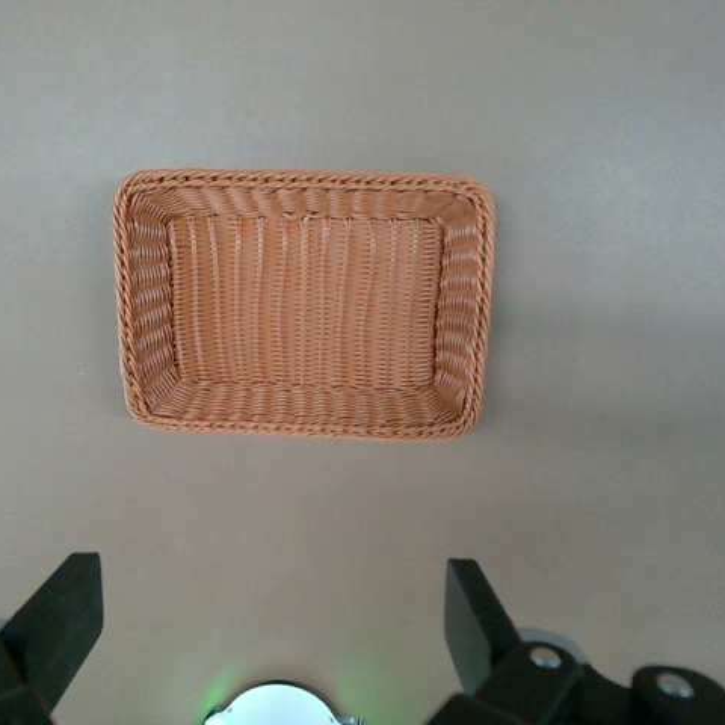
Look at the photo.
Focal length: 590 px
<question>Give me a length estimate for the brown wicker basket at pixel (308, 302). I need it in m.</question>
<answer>0.34 meters</answer>
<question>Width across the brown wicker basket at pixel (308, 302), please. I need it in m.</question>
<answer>0.24 meters</answer>
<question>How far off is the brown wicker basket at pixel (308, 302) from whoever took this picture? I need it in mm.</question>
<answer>597 millimeters</answer>
